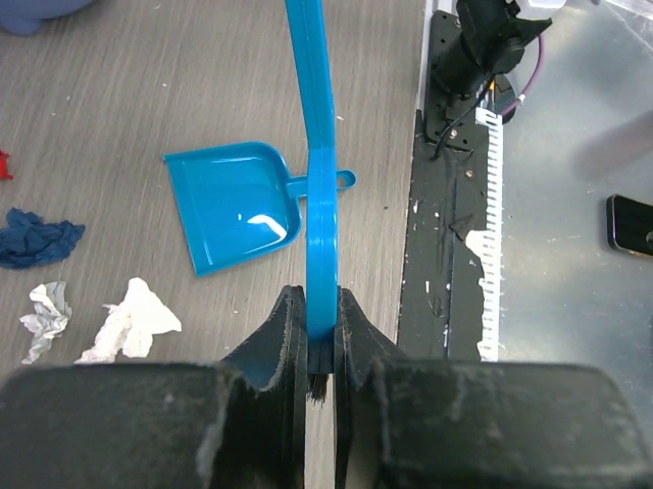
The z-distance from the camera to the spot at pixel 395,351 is 84 mm.
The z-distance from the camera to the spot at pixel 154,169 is 396 mm.
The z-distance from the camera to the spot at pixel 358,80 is 488 mm.
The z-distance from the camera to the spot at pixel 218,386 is 33 mm.
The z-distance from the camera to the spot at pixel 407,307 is 442 mm.
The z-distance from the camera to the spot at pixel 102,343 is 332 mm.
